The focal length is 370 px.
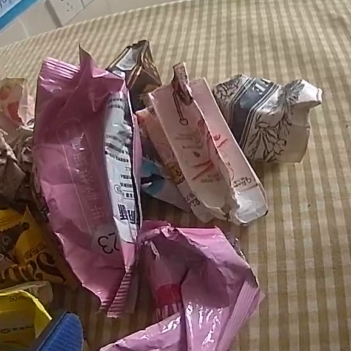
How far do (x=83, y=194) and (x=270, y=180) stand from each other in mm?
116

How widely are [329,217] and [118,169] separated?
122 mm

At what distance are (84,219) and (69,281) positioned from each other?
48 mm

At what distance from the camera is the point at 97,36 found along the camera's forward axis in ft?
1.34

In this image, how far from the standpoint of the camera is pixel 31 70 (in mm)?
404

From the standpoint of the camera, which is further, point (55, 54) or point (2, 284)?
point (55, 54)

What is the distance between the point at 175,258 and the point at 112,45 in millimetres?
286

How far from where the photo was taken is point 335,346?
15.8cm

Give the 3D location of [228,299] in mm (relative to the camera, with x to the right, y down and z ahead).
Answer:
(25, 60, 171)

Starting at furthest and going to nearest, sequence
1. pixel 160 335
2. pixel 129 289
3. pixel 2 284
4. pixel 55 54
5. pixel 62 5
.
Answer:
pixel 62 5 > pixel 55 54 > pixel 2 284 > pixel 129 289 > pixel 160 335

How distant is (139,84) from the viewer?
0.26 meters

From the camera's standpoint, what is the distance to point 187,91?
0.21 meters

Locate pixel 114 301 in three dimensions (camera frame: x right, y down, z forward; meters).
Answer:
(-0.029, 0.056, 0.160)

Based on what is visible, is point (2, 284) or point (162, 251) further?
point (2, 284)

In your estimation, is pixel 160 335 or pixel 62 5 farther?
pixel 62 5

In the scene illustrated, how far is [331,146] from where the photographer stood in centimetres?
23.6

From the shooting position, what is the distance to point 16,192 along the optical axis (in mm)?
232

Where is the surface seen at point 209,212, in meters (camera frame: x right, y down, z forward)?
(0.018, 0.020, 0.198)

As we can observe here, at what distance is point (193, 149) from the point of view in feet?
0.69

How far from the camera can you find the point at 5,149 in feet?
0.73

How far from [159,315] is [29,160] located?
0.13 m

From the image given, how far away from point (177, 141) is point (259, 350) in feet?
0.40

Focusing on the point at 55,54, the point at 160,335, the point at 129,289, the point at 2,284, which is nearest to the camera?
the point at 160,335
